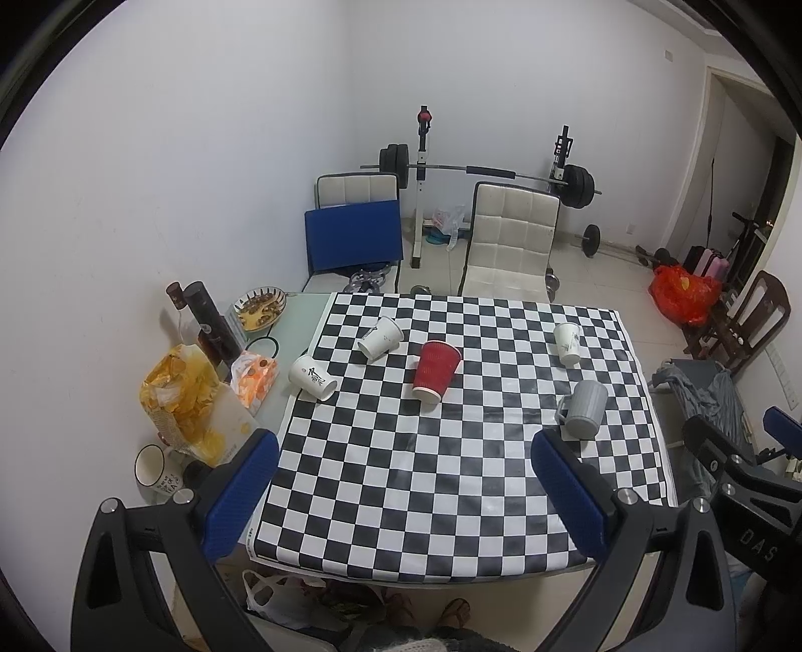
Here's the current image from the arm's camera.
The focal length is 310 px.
Prompt: On the screen, which way vertically is the red ribbed paper cup from the checkered cloth located at x=385, y=487? Up or down?
Response: up

Prompt: Is the red ribbed paper cup too wide to fit in a gripper that opens to 4 centimeters? (Y/N)
Response: Y.

